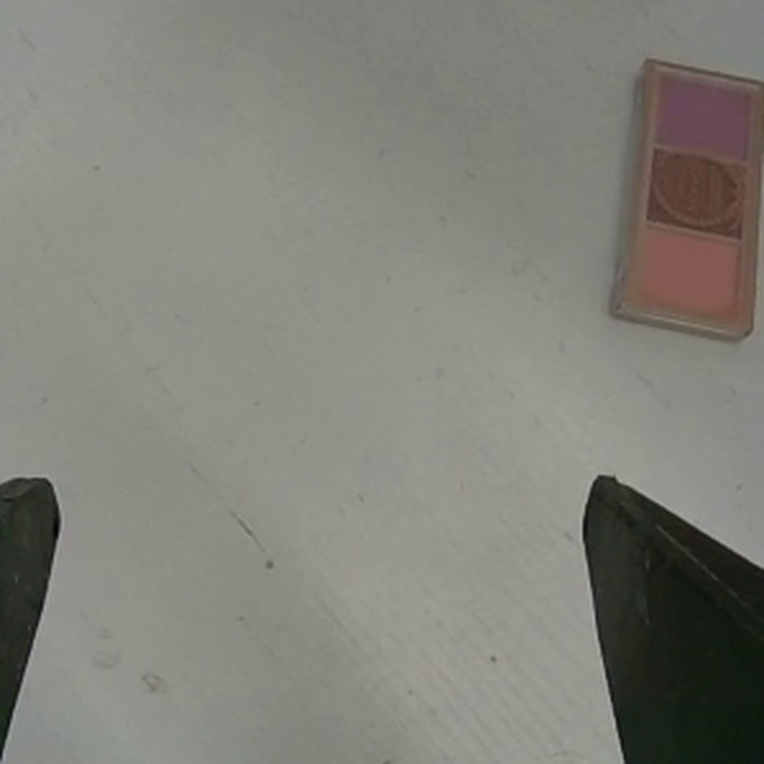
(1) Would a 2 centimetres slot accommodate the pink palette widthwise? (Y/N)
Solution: N
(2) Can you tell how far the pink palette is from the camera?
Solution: 34.1 centimetres
